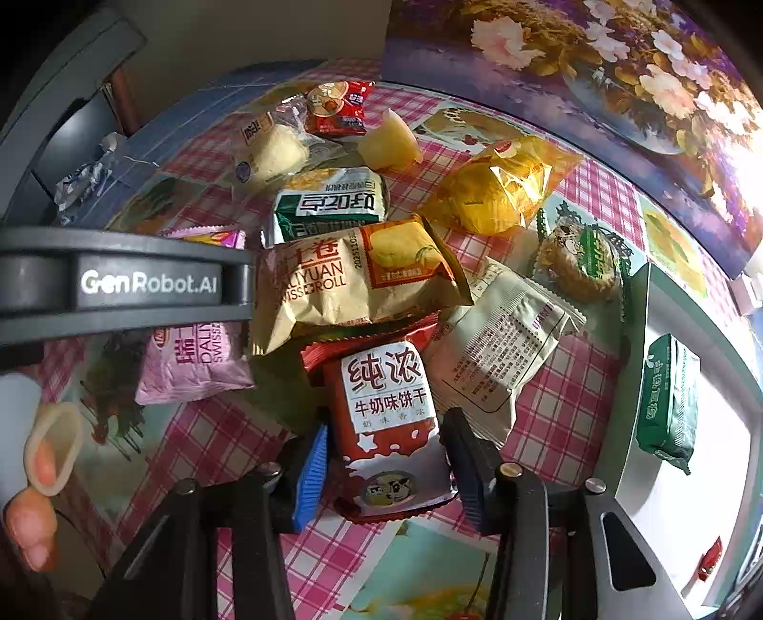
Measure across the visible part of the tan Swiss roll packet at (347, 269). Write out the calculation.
Physical span ≈ 4.1 cm
Opposite edges: (339, 231), (361, 324)
Span in pixels = √((361 - 339)² + (324 - 231)²) = 96 px
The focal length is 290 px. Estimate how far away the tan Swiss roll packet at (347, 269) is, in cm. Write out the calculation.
Distance from the camera = focal length × physical span / span in pixels = 290 × 4.1 / 96 = 12.4 cm
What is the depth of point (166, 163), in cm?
22.0
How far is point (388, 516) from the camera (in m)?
0.10
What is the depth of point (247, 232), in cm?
16.9
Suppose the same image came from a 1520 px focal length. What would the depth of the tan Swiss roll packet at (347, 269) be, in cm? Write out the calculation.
Distance from the camera = focal length × physical span / span in pixels = 1520 × 4.1 / 96 = 64.9 cm
